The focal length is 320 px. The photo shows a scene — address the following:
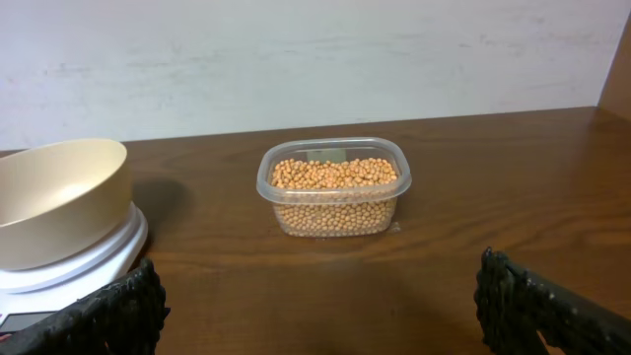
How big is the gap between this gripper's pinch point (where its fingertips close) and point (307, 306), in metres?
0.203

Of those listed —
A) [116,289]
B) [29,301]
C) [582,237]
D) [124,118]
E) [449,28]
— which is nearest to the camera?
[116,289]

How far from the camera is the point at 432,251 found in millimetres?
324

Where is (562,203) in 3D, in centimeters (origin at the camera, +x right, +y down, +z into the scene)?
(29.6, 3.3, 37.5)

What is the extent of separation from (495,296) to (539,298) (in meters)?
0.013

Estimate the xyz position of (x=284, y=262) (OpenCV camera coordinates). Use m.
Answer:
(-0.029, 0.089, 0.327)

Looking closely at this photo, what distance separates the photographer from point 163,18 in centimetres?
51.5

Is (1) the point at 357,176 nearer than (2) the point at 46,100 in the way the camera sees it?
Yes

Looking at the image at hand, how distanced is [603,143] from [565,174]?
138 millimetres

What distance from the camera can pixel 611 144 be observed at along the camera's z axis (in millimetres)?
489

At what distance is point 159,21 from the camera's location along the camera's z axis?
0.516 m

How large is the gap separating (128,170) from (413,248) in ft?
1.022

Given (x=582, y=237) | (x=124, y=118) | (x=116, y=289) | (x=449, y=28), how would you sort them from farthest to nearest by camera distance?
1. (x=124, y=118)
2. (x=449, y=28)
3. (x=582, y=237)
4. (x=116, y=289)

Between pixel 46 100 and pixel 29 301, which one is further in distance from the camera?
pixel 46 100

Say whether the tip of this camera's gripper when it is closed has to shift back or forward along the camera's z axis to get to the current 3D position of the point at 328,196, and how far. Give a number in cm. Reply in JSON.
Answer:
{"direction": "forward", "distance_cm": 20.8}

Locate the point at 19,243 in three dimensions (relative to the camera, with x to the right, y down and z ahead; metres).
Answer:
(-0.234, 0.053, 0.253)

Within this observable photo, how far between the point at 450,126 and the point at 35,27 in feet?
2.359

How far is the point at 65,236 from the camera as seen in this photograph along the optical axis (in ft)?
0.897

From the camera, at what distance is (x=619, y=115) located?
57.3cm

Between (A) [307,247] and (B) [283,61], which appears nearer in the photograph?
(A) [307,247]

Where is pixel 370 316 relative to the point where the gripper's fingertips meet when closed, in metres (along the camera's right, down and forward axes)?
(0.049, 0.083, 0.174)

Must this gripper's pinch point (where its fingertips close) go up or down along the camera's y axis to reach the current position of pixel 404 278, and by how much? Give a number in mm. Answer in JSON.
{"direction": "down", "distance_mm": 61}

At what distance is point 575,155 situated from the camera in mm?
470

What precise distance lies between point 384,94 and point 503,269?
55.1cm

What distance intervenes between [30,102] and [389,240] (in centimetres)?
66.9

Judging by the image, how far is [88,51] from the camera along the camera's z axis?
0.535 metres

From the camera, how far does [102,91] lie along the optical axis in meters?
0.568
